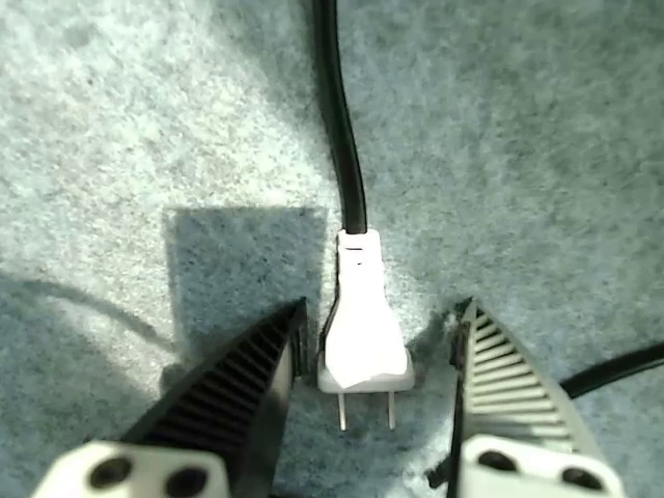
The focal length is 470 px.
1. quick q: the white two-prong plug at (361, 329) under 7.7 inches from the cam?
yes
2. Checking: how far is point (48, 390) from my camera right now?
5.2 inches
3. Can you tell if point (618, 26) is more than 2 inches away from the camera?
yes
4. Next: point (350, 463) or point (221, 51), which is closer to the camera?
point (221, 51)
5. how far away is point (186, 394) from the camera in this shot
3.6 inches
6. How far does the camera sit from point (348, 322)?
4.5 inches
